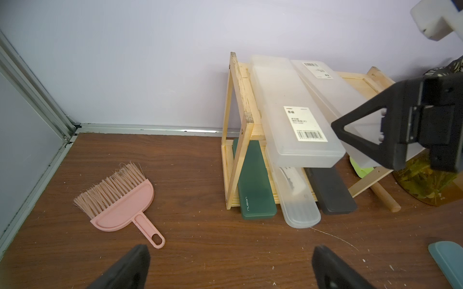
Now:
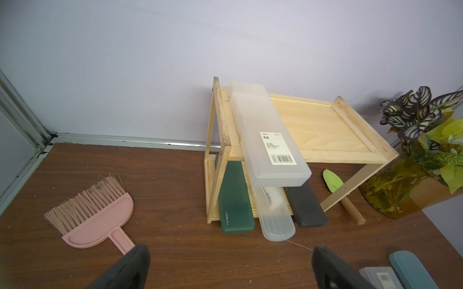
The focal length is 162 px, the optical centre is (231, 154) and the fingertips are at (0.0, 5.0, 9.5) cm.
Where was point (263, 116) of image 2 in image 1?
[288, 89]
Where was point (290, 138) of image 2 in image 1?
[319, 112]
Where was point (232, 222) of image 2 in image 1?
[253, 208]
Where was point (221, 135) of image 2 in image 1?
[241, 112]
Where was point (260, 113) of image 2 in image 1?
[283, 87]
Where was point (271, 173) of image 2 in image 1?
[297, 150]
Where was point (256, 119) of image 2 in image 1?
[279, 93]
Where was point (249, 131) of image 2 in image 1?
[272, 106]
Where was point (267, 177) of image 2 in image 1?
[293, 154]
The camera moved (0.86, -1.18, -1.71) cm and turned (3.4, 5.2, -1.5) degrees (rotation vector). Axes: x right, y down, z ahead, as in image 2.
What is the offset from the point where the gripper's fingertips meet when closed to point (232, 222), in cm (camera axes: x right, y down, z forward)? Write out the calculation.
In image 1: (253, 208)
Lens distortion: small
Without the rotation = (253, 208) rotated by (-3.4, -5.2, 1.5) degrees = (237, 219)
Shift in x = 237 - 232 = 5 px, too small to triangulate
Depth ≈ 33.4 cm
Right of the camera ≈ 0.2 cm
Down from the camera ≈ 13.1 cm
From the fingertips = (right, down, depth) - fingertips = (0.2, 13.1, 33.4) - (0.0, 5.0, 9.5) = (0.2, 8.1, 23.9) cm
Is that point where the fingertips would close? no
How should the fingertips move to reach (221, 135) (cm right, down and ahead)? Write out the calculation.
In image 1: (241, 112)
Lens distortion: small, but non-square pixels can throw off triangulation
Depth ≈ 22.5 cm
Right of the camera ≈ -1.4 cm
Down from the camera ≈ -2.4 cm
From the fingertips = (right, down, depth) - fingertips = (-1.4, -2.4, 22.5) - (0.0, 5.0, 9.5) = (-1.4, -7.4, 13.0) cm
Is that point where the fingertips would close? no
